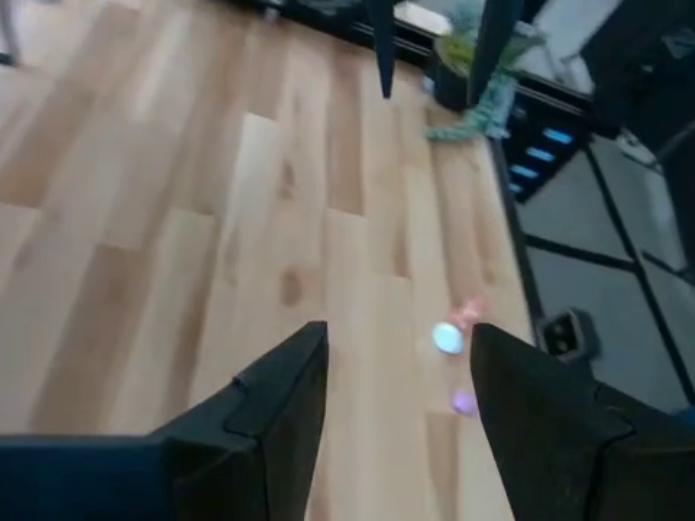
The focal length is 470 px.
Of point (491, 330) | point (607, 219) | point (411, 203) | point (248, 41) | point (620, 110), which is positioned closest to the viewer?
point (491, 330)

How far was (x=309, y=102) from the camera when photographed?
540mm

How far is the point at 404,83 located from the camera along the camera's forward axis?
2.078 ft

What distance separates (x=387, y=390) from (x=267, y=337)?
10.6cm

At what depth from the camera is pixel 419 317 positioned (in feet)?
1.415

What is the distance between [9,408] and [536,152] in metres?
0.768

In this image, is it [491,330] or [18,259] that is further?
[18,259]

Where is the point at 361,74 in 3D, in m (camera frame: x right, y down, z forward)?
(0.018, -0.241, 0.609)

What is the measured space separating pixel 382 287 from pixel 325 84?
0.279 metres

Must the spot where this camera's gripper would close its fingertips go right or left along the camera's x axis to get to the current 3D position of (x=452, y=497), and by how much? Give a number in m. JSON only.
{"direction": "right", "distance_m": 0.066}

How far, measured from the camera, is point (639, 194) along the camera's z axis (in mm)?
2421

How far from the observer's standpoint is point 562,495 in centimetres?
6.6

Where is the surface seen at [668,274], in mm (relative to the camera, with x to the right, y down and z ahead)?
(1492, 64, 2109)

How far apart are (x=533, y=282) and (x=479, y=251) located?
0.069 meters

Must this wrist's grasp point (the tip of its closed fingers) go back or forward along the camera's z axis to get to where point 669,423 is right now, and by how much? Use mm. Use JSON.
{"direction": "back", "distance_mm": 48}

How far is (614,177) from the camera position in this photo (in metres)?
2.430

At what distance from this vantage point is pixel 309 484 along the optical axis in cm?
8.6

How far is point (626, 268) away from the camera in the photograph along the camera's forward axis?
6.678ft

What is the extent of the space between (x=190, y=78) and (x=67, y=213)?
0.671ft

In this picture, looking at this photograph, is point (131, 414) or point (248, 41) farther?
point (248, 41)

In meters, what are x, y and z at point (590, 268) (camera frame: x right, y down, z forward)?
(1.026, 0.033, 1.939)

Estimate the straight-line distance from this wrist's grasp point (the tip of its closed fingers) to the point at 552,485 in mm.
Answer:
46

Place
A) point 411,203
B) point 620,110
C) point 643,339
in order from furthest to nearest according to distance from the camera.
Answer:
point 643,339 > point 620,110 > point 411,203

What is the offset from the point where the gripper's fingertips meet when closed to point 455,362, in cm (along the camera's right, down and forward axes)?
(8.3, 7.2, 31.0)

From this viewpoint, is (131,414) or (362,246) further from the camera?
(362,246)

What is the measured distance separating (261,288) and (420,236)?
0.600 ft

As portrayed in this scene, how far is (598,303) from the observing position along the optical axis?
72.25 inches
